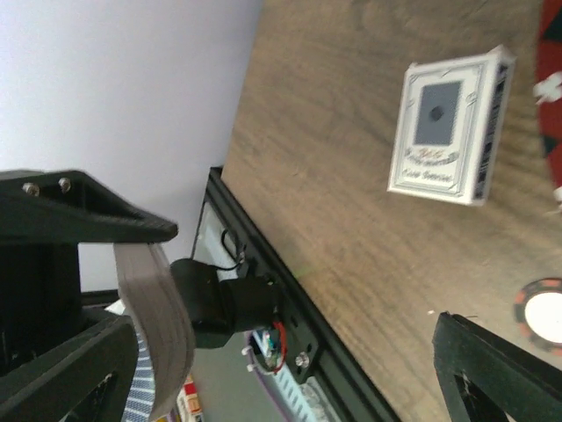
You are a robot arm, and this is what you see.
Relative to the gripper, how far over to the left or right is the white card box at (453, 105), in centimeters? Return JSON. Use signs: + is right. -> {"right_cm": 10.6}
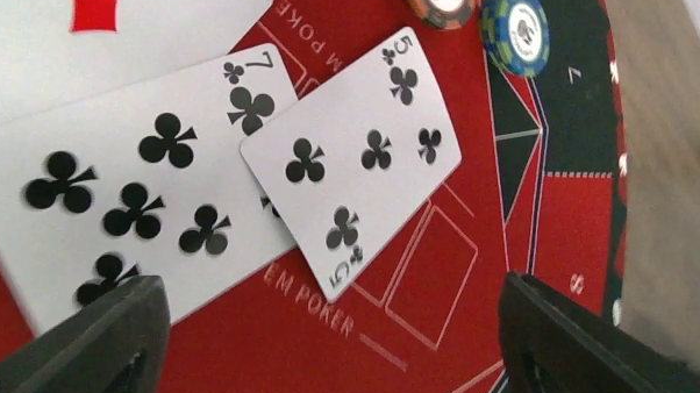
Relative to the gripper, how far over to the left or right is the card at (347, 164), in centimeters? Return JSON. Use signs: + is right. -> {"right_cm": 0.5}
